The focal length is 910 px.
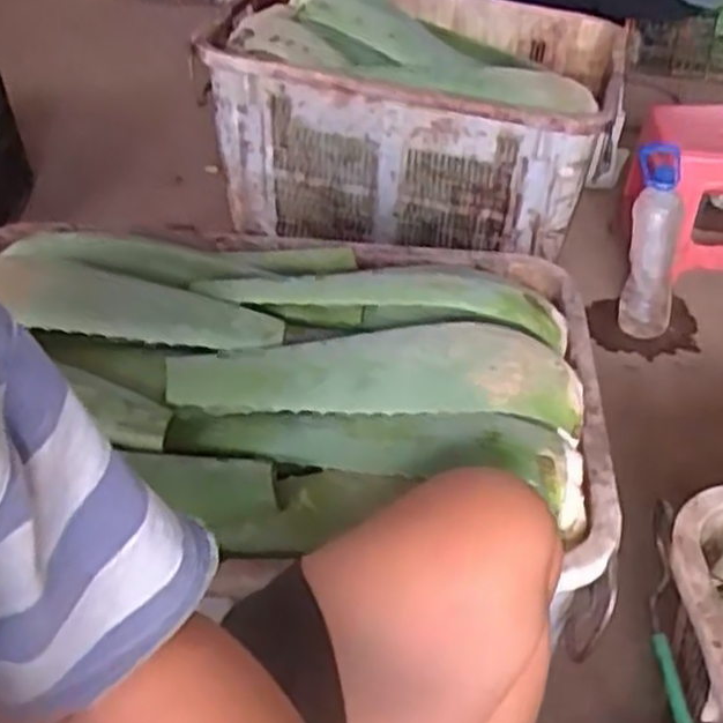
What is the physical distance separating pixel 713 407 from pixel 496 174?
0.528 meters

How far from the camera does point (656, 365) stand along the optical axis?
1516 millimetres

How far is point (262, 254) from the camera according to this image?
104.5cm

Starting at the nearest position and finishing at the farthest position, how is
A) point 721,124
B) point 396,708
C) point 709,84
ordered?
1. point 396,708
2. point 721,124
3. point 709,84

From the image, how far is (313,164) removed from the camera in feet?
5.170

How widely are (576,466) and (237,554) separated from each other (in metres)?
0.297

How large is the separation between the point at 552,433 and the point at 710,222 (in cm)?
132.0

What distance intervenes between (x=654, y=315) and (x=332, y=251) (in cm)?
72.9

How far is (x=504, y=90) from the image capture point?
1.436m

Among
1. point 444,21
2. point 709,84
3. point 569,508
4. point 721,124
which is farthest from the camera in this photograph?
point 709,84

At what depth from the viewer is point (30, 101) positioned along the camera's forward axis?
2.735 m

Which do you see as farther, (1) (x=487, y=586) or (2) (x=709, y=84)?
(2) (x=709, y=84)

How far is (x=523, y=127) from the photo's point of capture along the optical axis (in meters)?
1.425

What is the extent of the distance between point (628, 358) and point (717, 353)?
0.493ft

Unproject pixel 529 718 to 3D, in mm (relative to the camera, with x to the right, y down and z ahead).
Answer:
(114, 244, 605)

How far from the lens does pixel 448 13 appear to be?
70.63 inches

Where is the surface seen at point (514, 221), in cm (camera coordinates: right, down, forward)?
(26.1, -23.9, 153.8)

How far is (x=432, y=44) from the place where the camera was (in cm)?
159.7

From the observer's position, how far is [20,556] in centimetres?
32.5

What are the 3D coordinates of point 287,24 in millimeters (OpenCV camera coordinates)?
(-118, -545, 1513)

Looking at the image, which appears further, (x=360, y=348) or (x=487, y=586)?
(x=360, y=348)

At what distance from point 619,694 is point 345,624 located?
0.579 meters

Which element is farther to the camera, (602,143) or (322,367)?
(602,143)
